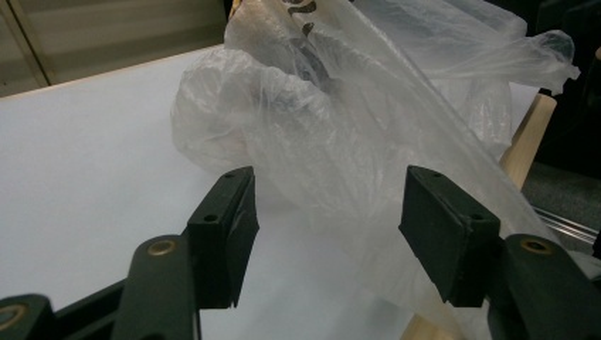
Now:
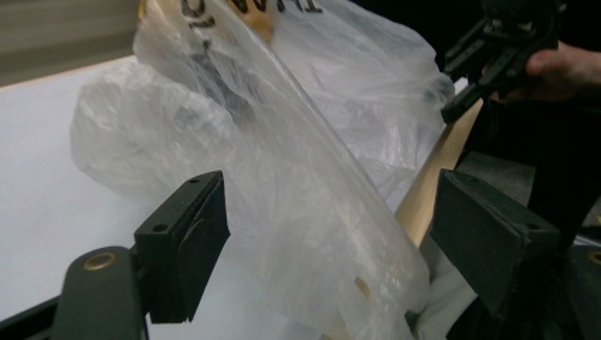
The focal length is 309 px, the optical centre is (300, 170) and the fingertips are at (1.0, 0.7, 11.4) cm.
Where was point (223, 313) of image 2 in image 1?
[308, 292]
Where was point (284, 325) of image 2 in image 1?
[370, 302]
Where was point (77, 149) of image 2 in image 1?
[177, 130]
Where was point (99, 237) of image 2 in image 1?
[186, 214]
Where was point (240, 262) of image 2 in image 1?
[334, 242]
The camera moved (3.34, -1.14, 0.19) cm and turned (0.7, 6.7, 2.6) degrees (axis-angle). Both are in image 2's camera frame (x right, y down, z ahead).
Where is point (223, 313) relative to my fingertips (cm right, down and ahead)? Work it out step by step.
Match in image 1: (308, 292)
Lens distortion: small
Without the rotation = (308, 292) rotated by (-0.7, -6.7, -2.6) degrees = (277, 297)
Parallax in x = 277 − 223 = 54 px
Pixels from centre = 277 − 300 = -23 px
Depth = (focal length × move right − pixels from centre × move ahead) / parallax = (309 × 3.34 − (-23) × 0.19) / 54 = (1032.06 − (-4.37)) / 54 = 1036.43 / 54 = 19.2 cm
Right of the camera ≈ -4.8 cm
Down from the camera ≈ 9.0 cm
From the fingertips = (right, down, depth) − fingertips = (-4.8, 9.0, 19.2) − (1.0, 0.7, 11.4) = (-5.8, 8.3, 7.8) cm
Between the fingers? no
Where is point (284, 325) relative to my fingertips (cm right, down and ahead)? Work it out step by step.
Match in image 1: (370, 302)
Lens distortion: small
Without the rotation = (370, 302) rotated by (-0.7, -6.7, -2.6) degrees = (339, 301)
Parallax in x = 339 − 284 = 55 px
Pixels from centre = 339 − 300 = 39 px
Depth = (focal length × move right − pixels from centre × move ahead) / parallax = (309 × 3.34 − 39 × 0.19) / 55 = (1032.06 − 7.41) / 55 = 1024.65 / 55 = 18.6 cm
Right of the camera = (x − centre x) × depth / focal length = (284 − 300) × 18.6 / 309 = -1.0 cm
Down from the camera = (y − centre y) × depth / focal length = (325 − 170) × 18.6 / 309 = 9.3 cm
From the fingertips = (right, down, depth) − fingertips = (-1.0, 9.3, 18.6) − (1.0, 0.7, 11.4) = (-2.0, 8.6, 7.2) cm
Between the fingers? no
